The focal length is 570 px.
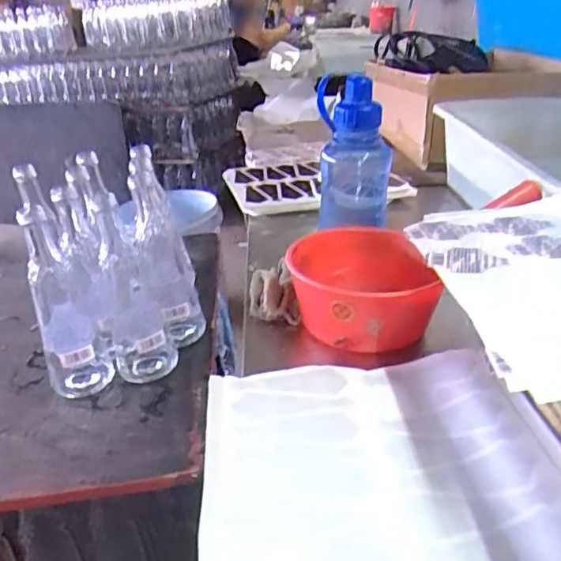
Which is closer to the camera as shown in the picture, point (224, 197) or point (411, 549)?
point (411, 549)

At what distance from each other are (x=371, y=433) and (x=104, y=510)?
12.42 inches

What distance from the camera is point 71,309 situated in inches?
23.53

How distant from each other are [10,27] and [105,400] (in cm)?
242.6

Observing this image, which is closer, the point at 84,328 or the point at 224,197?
the point at 84,328

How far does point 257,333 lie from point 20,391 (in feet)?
0.933

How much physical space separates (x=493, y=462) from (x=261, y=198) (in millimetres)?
636

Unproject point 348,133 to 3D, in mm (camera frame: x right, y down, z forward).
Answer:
(82, -177, 683)

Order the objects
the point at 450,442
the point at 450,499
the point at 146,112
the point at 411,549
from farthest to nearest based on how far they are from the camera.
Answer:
the point at 146,112
the point at 450,442
the point at 450,499
the point at 411,549

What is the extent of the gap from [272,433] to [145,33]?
7.143 feet

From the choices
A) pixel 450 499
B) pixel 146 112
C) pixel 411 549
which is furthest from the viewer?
pixel 146 112

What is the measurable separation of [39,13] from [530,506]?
2.763m

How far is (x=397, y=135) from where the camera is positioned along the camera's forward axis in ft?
4.782

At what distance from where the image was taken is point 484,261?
0.524 m

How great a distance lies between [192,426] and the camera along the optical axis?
568 mm

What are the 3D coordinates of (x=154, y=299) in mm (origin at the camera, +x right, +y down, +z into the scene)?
(-141, 22, 639)

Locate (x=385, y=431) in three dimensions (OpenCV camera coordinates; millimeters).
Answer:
(90, 129, 484)

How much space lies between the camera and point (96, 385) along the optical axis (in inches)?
25.50

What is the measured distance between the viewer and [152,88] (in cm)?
227.9

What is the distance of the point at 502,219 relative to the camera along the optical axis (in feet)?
2.033

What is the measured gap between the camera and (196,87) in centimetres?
224.4

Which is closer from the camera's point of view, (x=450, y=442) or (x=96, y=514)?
(x=450, y=442)

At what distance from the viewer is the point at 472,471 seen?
439mm
